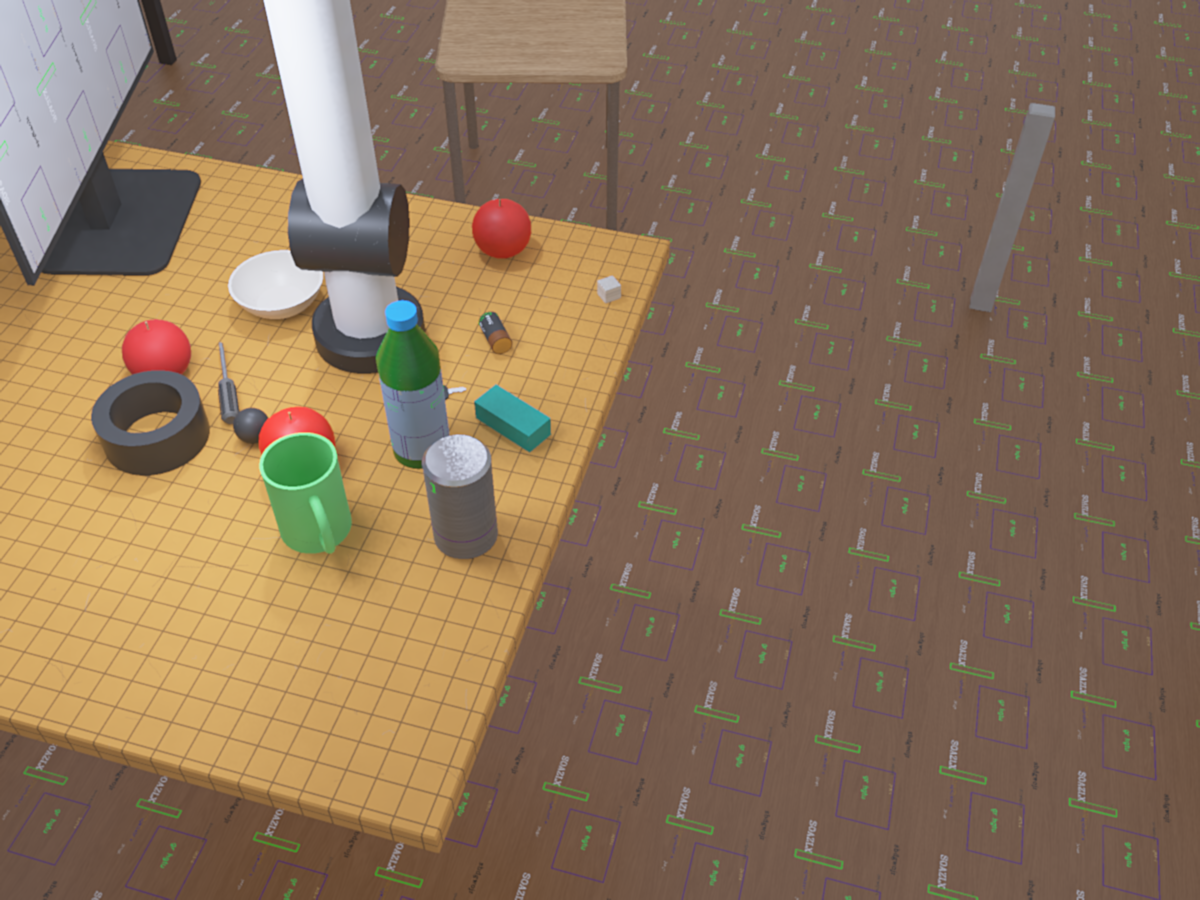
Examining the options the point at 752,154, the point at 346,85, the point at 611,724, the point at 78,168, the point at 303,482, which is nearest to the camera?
the point at 346,85

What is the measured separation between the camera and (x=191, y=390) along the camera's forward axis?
130.5 cm

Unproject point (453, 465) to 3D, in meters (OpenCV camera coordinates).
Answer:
(-0.139, 0.015, 1.136)

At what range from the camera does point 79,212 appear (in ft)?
5.185

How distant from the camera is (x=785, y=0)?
3888 mm

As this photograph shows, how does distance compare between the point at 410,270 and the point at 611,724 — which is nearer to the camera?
the point at 410,270

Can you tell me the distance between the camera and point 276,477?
1206mm

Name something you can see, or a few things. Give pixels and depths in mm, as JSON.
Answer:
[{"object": "battery", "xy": [495, 332], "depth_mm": 1404}, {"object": "cube", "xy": [609, 289], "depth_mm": 1465}]

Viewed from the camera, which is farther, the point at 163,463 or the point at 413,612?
the point at 163,463

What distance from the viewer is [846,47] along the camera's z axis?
3.691m

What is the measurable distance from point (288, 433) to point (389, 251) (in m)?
0.221

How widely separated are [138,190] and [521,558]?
81.6cm

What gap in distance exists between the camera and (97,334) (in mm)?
1436

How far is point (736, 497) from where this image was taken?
2473 millimetres

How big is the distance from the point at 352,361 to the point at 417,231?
0.906 ft

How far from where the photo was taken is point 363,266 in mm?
1291

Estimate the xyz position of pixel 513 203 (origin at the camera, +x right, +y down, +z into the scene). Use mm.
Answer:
(-109, -310, 1506)

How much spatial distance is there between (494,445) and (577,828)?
926 mm
